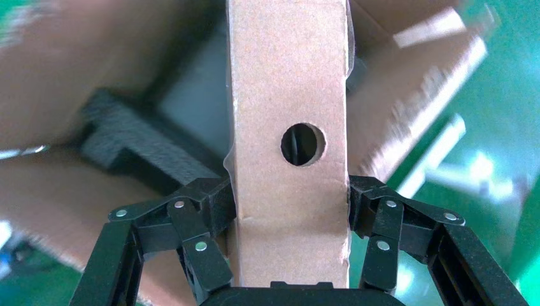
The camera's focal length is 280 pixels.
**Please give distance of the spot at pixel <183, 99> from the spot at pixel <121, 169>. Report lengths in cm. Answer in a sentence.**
The spot at pixel <183, 99> and the spot at pixel <121, 169> are 15.0 centimeters apart.

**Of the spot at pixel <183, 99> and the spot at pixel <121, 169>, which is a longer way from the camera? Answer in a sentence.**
Out of the spot at pixel <183, 99> and the spot at pixel <121, 169>, the one further from the camera is the spot at pixel <183, 99>.

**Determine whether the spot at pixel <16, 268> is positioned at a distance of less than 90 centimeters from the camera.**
Yes.

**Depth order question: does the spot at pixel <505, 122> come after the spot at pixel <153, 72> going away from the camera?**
Yes.

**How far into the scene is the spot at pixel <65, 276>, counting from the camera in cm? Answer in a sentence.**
The camera depth at the spot at pixel <65, 276> is 50.9 centimeters.

